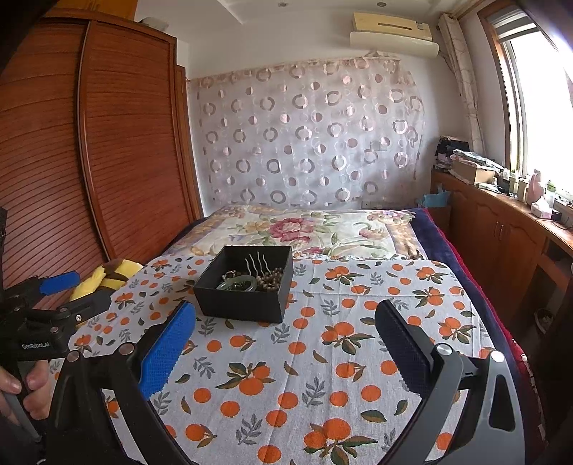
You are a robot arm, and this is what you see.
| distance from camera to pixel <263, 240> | 46 in |
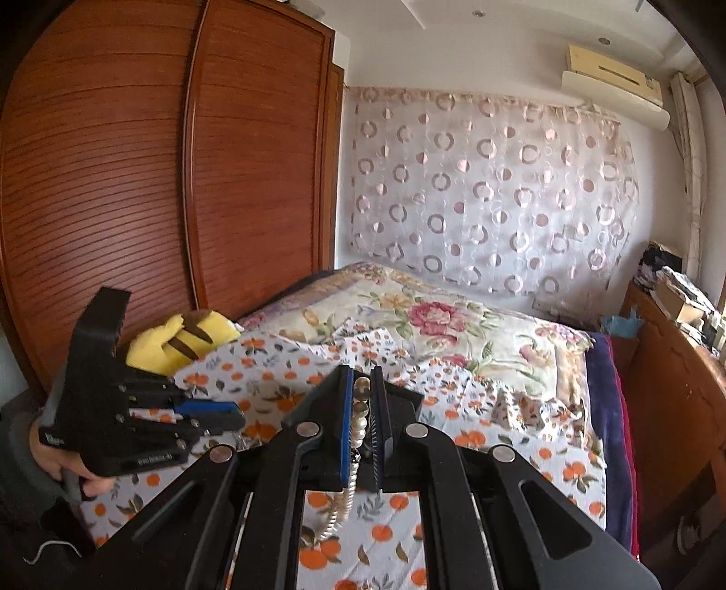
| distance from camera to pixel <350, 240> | 96 in |
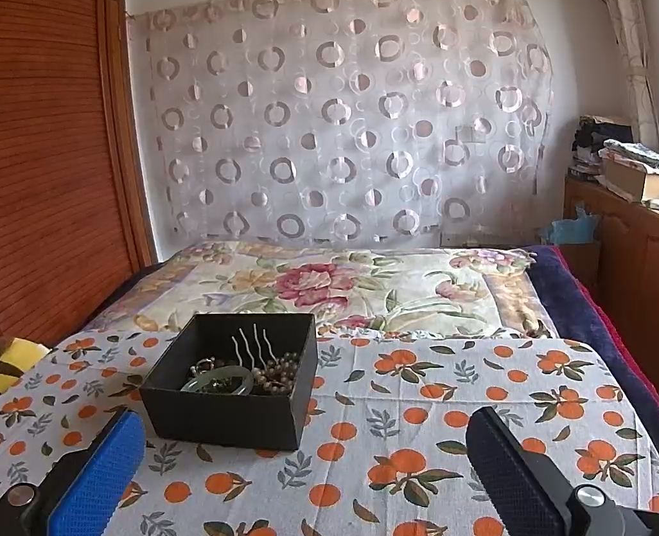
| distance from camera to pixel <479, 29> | 68 in |
